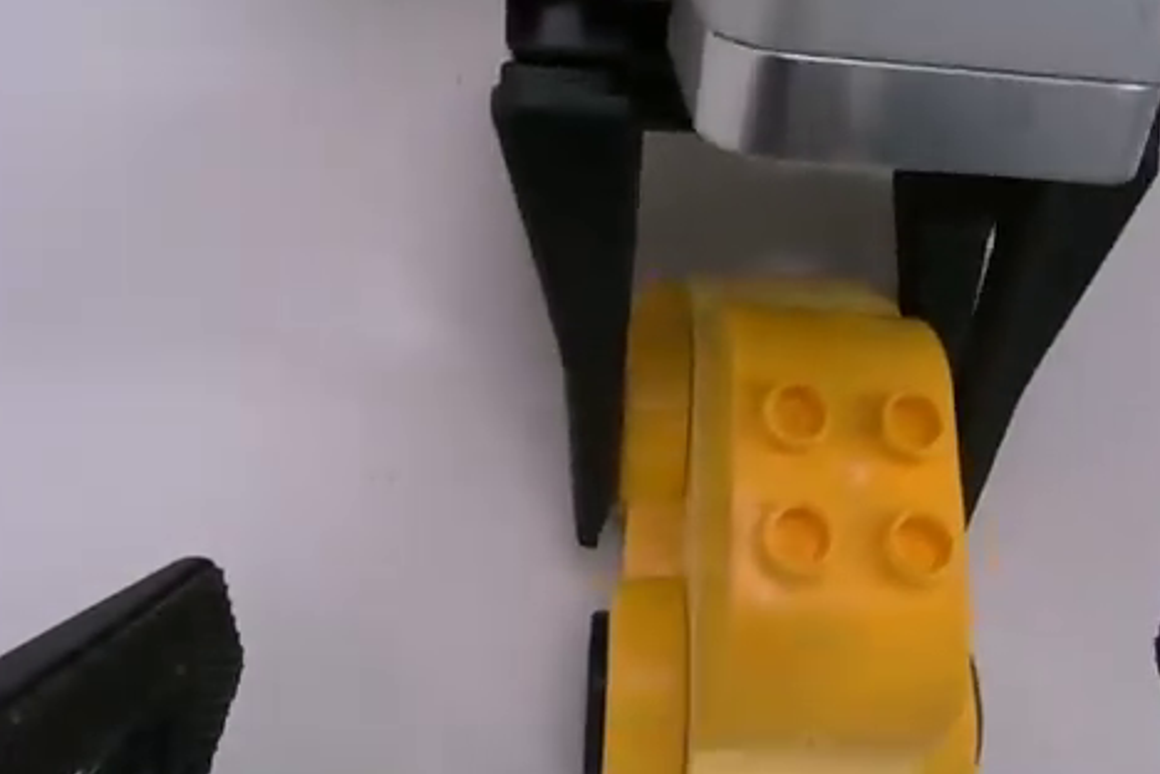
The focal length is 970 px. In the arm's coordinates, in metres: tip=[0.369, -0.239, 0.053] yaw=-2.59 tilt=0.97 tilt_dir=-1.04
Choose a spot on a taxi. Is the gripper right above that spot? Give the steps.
Taxi: at (826, 519)
Where the gripper would land: (695, 657)
Error right in the image ≈ 0.017 m
Error up in the image ≈ 0.015 m
Image right, in the arm's axes = (cos(yaw), sin(yaw)) = (cos(-2.59), sin(-2.59)) = (-0.852, -0.524)
Image up, in the arm's axes = (-sin(yaw), cos(yaw)) = (0.524, -0.852)
Move = error right * image right + error up * image up = 0.017 * (-0.852, -0.524) + 0.015 * (0.524, -0.852) = (-0.007, -0.022) m
New position = tip + move = (0.369, -0.239) + (-0.007, -0.022) = (0.362, -0.261) m
Distance to move = sqrt((-0.007)^2 + (-0.022)^2) = 0.023 m
Lined up (within 0.02 m)? 0.023 >= 0.02, so no
